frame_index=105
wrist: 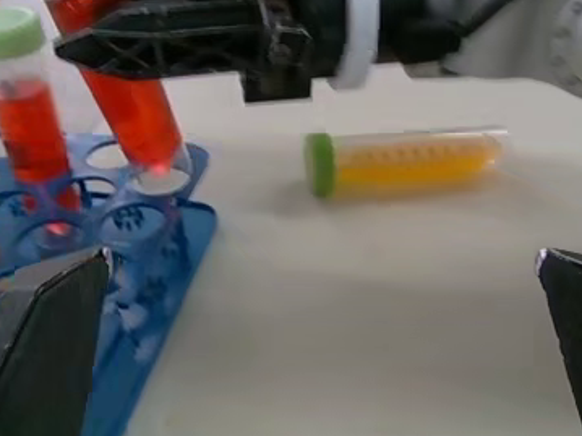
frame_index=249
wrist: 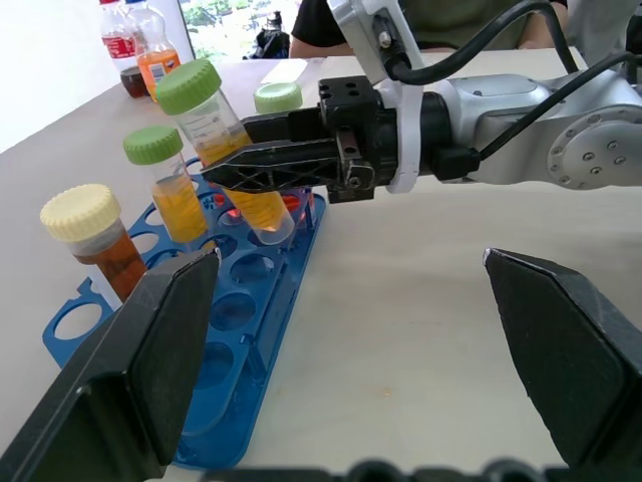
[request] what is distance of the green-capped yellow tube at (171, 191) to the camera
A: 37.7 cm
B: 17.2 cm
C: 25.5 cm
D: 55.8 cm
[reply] C
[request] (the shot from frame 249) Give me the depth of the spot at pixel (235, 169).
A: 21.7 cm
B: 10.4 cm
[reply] A
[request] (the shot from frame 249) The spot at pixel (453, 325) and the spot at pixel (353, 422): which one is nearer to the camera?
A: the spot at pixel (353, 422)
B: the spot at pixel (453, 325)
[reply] A
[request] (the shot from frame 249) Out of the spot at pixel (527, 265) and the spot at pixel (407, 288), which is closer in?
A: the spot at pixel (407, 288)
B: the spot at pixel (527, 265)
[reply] B
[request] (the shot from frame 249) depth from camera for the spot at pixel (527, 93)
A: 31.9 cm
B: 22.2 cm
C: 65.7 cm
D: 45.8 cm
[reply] B
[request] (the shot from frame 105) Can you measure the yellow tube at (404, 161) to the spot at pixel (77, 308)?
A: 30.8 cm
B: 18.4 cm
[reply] A
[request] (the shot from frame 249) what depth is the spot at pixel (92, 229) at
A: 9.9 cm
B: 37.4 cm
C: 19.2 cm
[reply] C
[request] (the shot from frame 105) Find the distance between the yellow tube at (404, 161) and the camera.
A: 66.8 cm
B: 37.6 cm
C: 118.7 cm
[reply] B
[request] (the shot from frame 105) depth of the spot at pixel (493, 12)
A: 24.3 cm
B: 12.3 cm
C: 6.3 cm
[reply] A
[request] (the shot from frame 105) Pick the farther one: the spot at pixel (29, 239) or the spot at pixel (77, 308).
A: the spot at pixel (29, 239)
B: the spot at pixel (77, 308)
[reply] A
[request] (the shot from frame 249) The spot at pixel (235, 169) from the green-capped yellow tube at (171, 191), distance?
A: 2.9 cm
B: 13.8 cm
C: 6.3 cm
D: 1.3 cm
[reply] C
